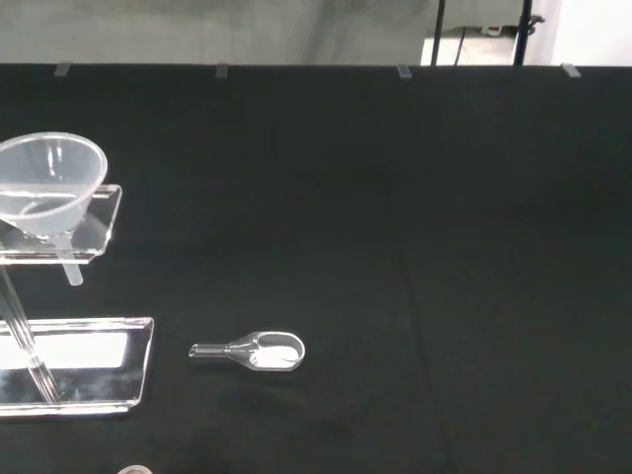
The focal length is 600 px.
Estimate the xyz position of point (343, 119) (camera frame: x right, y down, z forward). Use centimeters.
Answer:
(3.6, -17.3, 88.3)

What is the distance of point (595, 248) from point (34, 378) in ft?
1.984

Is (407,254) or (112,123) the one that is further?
(112,123)

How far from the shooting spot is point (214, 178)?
76.6 centimetres

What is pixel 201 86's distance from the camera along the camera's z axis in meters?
0.933

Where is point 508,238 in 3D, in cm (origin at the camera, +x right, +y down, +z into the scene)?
(22.1, 0.0, 70.8)

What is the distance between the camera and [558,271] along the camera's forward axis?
672 millimetres

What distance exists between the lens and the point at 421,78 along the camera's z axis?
3.237 ft

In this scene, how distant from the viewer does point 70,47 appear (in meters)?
1.340

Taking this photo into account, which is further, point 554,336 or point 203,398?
point 554,336

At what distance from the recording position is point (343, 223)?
713mm

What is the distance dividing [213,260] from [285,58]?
2.822ft

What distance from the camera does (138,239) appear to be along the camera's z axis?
676mm

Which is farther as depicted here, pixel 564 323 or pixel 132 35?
pixel 132 35

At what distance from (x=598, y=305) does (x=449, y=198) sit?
213 mm

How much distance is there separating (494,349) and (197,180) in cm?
40.9

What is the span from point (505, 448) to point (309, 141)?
481 mm

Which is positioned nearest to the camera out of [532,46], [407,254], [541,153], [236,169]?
[407,254]

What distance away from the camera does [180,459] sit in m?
0.490

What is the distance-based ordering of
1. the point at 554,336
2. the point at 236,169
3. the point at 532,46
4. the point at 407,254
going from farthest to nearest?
the point at 532,46 > the point at 236,169 > the point at 407,254 > the point at 554,336

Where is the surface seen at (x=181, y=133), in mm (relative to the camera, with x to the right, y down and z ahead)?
(-190, -144, 835)

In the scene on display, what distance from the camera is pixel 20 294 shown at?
0.610 meters

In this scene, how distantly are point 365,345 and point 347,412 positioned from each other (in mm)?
76
